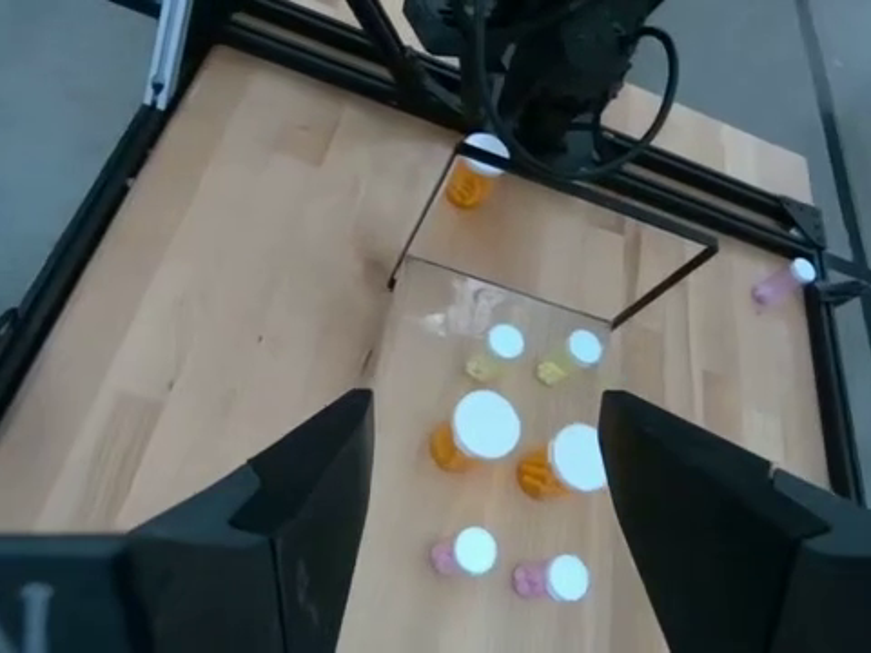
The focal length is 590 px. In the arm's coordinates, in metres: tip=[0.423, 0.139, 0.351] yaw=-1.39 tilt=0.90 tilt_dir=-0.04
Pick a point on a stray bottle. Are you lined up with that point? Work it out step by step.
Stray bottle: at (478, 436)
Spot straight below the gripper: (305, 590)
Gap right in the picture ≈ 0.090 m
Gap up in the picture ≈ 0.084 m
Picture right, in the arm's axes = (cos(yaw), sin(yaw)) = (cos(-1.39), sin(-1.39)) = (0.180, -0.984)
Picture up, in the arm's axes = (-sin(yaw), cos(yaw)) = (0.984, 0.180)
Move = gap right · picture right + gap up · picture up = 0.090 · (0.180, -0.984) + 0.084 · (0.984, 0.180) = (0.099, -0.073) m
New position = tip + move = (0.423, 0.139) + (0.099, -0.073) = (0.522, 0.066) m
Distance to move = √(0.099² + (-0.073)²) = 0.123 m
Lined up (within 0.02 m)? 0.123 ≥ 0.02, so no
